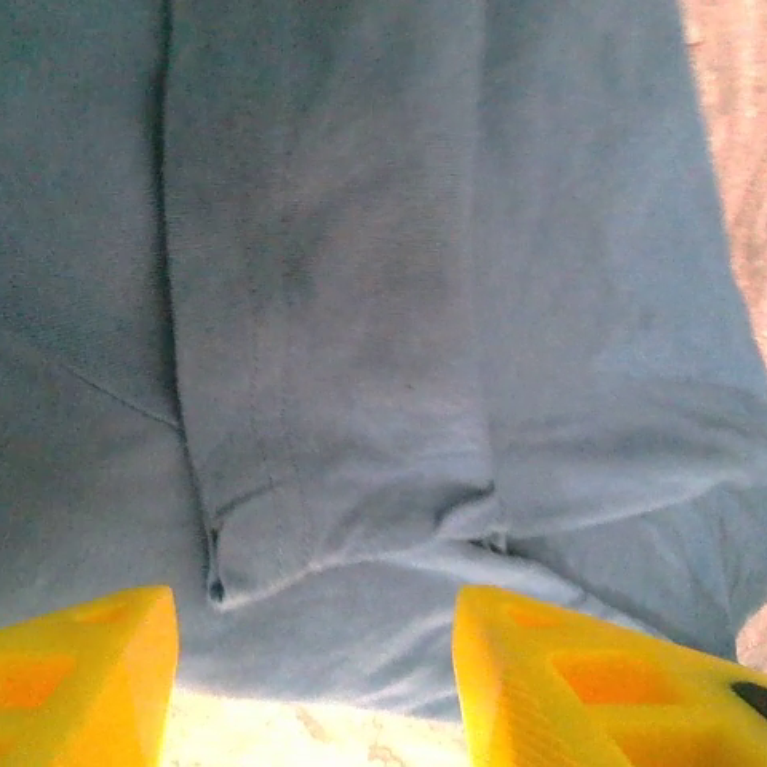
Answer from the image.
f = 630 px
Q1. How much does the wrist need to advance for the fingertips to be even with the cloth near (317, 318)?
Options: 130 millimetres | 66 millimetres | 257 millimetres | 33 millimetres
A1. 66 millimetres

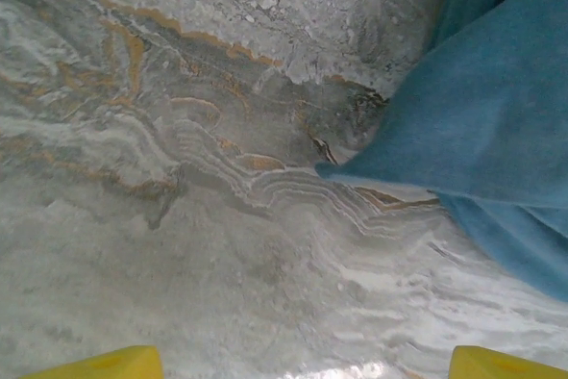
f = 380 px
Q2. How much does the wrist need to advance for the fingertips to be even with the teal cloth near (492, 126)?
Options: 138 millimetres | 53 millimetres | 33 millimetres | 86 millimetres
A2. 33 millimetres

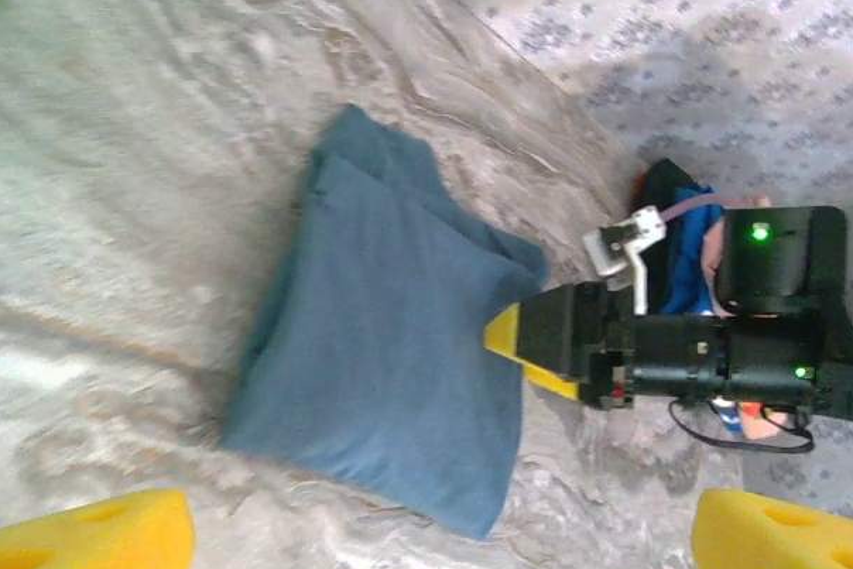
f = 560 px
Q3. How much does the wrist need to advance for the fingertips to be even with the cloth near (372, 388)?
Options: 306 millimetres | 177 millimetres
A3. 177 millimetres

